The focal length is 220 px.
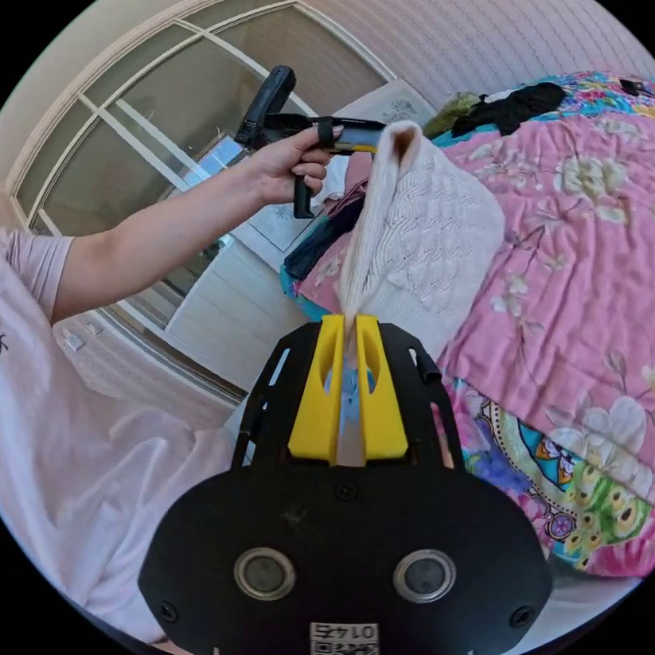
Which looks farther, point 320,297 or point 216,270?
point 216,270

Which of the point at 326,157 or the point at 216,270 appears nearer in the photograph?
the point at 326,157

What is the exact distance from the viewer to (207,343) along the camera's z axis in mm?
1235

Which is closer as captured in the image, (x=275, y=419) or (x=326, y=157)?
(x=275, y=419)

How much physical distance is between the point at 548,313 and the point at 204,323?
1.398m

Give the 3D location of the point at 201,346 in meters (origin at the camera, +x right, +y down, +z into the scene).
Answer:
(-0.753, 0.119, 1.227)

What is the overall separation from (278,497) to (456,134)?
1.086 metres

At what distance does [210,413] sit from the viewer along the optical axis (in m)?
1.181

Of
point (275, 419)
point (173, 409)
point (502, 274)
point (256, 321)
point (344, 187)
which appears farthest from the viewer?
point (256, 321)

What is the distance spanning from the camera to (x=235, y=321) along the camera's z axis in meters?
1.257

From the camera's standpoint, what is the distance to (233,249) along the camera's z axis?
3.655ft

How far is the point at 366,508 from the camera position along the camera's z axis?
4.2cm

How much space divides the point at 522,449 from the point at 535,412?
3.3 cm

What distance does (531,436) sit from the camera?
0.123 metres

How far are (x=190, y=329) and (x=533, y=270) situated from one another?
143.8cm

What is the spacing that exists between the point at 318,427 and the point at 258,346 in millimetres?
1364

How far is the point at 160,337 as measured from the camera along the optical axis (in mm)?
1126

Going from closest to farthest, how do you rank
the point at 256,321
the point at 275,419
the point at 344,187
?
the point at 275,419, the point at 344,187, the point at 256,321

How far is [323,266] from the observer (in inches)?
26.08

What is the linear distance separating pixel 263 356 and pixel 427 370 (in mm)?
1403

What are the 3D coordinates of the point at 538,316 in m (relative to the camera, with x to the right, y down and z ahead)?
(0.201, -0.008, 0.153)

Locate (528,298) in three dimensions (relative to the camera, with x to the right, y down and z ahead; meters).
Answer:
(0.206, -0.028, 0.169)

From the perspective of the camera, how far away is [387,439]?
6.1 centimetres
